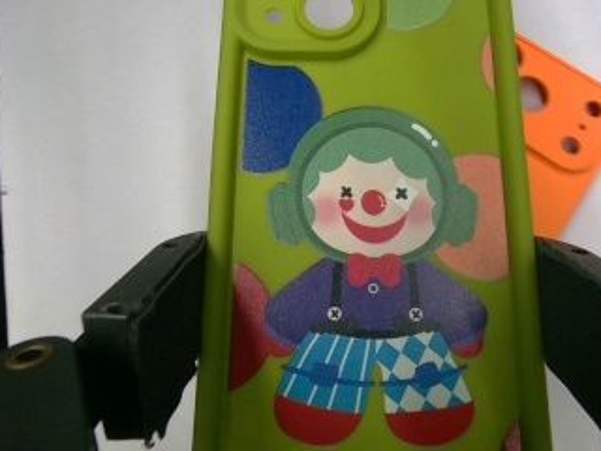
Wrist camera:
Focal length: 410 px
- measured depth of the cartoon clown seen at [370, 233] (m): 0.082
- lens-to-surface at [329, 286] distance (m): 0.081
- the surface at [498, 213] depth value (m): 0.081
- closest to lens, the surface at [46, 141] or the surface at [498, 160]: surface at [498, 160]
- viewer distance to the surface at [410, 83] (m): 0.088
- the surface at [385, 87] depth value (m): 0.089
